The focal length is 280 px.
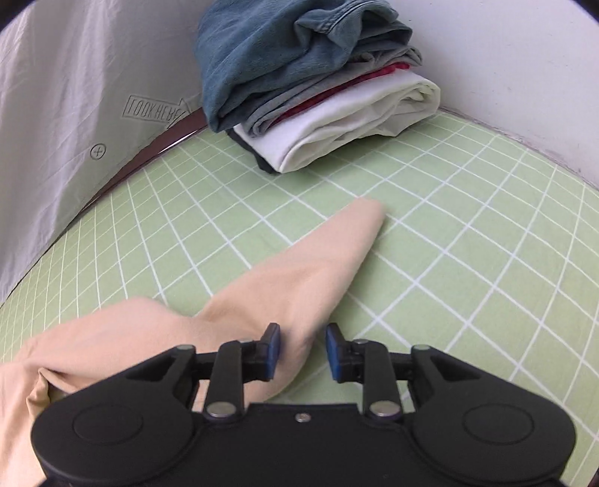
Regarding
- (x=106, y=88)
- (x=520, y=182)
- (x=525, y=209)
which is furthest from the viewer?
(x=106, y=88)

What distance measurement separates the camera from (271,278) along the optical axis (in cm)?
17.0

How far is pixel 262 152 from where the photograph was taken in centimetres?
25.9

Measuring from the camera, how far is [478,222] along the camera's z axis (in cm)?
20.2

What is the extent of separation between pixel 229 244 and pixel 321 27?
0.220 m

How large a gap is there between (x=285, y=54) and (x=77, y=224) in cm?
44.3

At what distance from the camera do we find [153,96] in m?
0.355

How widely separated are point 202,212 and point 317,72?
186 millimetres

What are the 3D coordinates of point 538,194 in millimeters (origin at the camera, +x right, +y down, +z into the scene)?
(238, -66, 207)

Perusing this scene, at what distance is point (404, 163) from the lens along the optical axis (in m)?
0.270

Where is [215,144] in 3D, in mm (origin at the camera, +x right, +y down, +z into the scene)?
(-144, -182, 402)

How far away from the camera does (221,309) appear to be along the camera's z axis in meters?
0.165

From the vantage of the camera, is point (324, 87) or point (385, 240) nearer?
point (385, 240)

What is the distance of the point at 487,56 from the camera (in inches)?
9.01

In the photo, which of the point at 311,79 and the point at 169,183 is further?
the point at 169,183

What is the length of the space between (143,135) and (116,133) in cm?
5.1

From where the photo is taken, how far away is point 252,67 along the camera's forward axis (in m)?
0.202

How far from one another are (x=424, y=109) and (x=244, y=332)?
326 millimetres

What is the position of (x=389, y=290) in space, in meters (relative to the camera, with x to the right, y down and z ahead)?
(0.056, 0.021, 0.182)

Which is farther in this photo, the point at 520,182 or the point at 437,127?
the point at 437,127

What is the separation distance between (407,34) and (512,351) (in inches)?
12.04

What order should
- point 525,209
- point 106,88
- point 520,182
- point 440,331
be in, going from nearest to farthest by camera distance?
point 440,331
point 525,209
point 520,182
point 106,88

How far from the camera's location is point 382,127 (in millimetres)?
286
